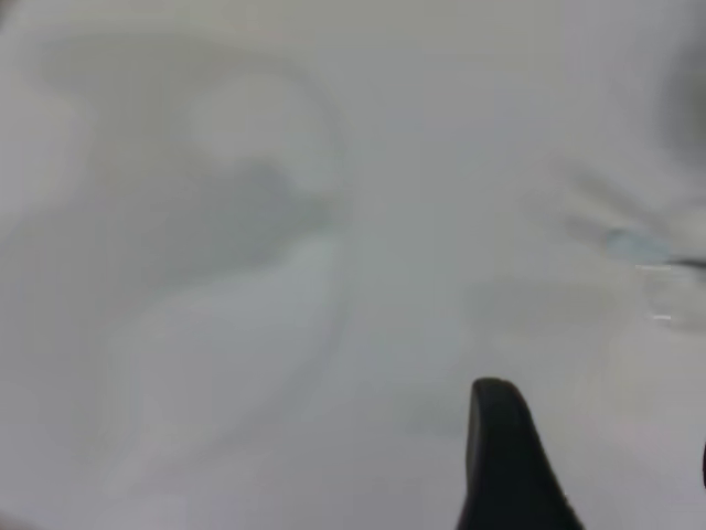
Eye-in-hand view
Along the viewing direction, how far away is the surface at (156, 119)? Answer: 36.0 cm
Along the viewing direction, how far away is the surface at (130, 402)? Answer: 37.0 cm
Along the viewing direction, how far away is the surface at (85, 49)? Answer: 34.8 cm
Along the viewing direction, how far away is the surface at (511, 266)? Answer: 42.4 cm
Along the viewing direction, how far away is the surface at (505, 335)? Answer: 42.7 cm
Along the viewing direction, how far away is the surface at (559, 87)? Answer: 41.8 cm
